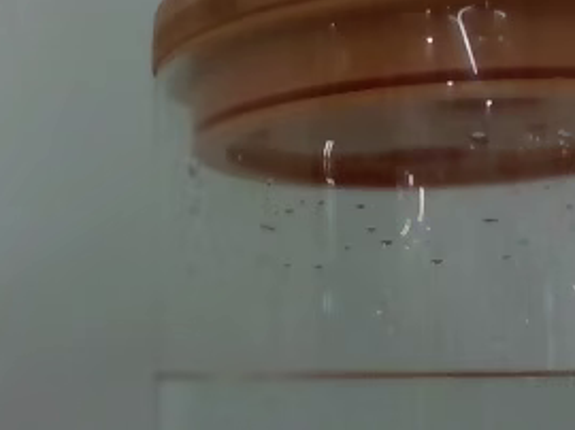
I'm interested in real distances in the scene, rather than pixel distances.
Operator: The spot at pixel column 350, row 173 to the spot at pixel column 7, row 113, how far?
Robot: 18.3 cm
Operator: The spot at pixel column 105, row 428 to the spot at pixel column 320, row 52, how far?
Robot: 20.2 cm
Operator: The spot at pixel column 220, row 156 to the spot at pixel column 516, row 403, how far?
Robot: 9.1 cm
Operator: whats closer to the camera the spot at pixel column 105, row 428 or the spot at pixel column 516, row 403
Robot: The spot at pixel column 516, row 403
